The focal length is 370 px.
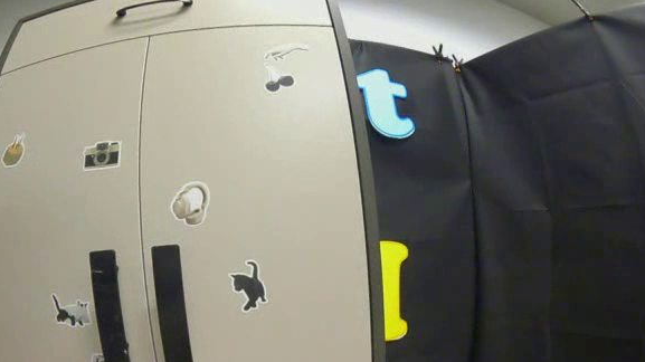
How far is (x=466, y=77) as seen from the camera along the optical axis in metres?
1.273

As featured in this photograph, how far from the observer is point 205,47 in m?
0.437

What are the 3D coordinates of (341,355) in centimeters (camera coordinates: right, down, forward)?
(2.6, 22.6, 36.6)

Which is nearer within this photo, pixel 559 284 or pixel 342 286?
pixel 342 286

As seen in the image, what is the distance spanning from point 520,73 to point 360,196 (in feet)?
3.352

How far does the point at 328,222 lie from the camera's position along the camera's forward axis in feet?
1.323

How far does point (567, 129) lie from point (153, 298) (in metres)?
1.136

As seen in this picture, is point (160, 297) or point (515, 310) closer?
point (160, 297)

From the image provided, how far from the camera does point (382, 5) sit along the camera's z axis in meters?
1.374

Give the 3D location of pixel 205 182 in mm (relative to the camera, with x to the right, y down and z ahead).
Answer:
(-130, -1, 388)

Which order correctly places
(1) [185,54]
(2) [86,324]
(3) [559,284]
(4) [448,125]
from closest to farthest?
(2) [86,324]
(1) [185,54]
(3) [559,284]
(4) [448,125]

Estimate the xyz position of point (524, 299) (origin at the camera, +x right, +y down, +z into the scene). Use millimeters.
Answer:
(630, 362, 910)

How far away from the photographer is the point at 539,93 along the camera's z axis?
989 millimetres

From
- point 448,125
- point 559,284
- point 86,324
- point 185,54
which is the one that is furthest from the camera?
point 448,125

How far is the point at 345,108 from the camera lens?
44.8 centimetres

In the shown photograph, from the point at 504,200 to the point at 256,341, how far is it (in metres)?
0.984

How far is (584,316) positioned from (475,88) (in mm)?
941

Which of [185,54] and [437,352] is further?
[437,352]

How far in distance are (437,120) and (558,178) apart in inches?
18.25

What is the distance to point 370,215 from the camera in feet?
1.356

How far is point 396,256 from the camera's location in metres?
1.030

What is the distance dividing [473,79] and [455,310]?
0.947 m

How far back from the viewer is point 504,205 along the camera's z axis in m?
1.056
